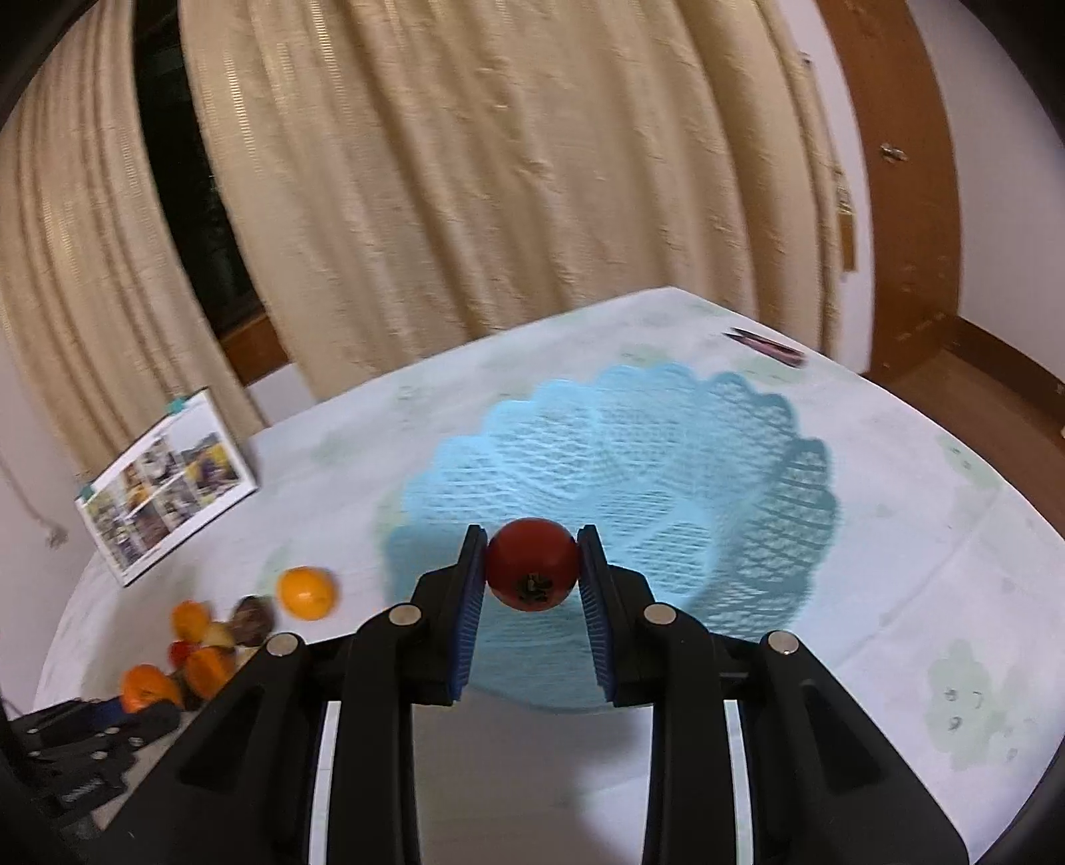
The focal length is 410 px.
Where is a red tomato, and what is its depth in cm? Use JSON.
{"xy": [530, 559], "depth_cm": 10.6}
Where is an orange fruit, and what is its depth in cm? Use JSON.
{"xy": [305, 589], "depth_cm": 21.7}
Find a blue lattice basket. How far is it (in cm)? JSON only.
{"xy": [700, 484], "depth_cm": 22.3}
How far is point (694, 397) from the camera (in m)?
0.24
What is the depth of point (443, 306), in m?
0.73
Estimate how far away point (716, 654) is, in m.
0.06
